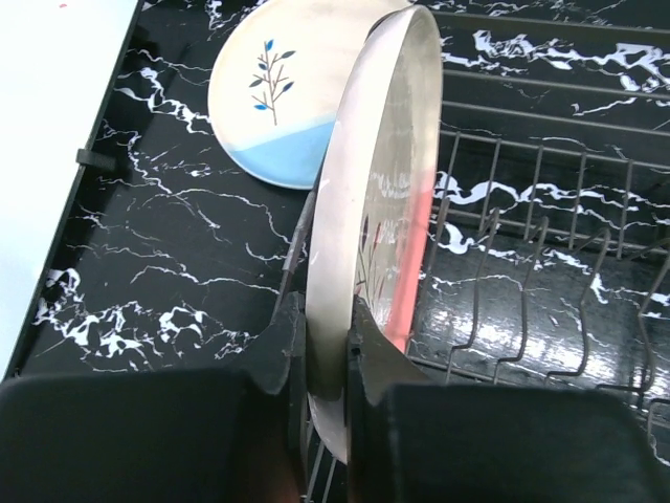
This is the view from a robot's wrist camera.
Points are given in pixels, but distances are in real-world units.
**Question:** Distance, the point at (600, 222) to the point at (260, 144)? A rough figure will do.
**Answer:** roughly 27 cm

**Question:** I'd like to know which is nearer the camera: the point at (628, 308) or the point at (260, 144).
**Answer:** the point at (628, 308)

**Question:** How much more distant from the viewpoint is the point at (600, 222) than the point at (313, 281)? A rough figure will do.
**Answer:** roughly 19 cm

